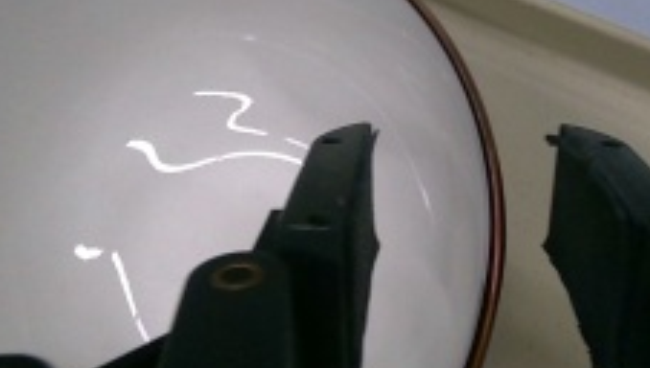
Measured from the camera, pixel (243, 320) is 68 mm away.
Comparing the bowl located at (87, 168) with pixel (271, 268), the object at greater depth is the bowl located at (87, 168).
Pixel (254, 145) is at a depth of 204 mm.
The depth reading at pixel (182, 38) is 188 mm.
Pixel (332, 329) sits 81 mm from the camera.
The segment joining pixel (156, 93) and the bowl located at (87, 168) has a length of 34 mm.
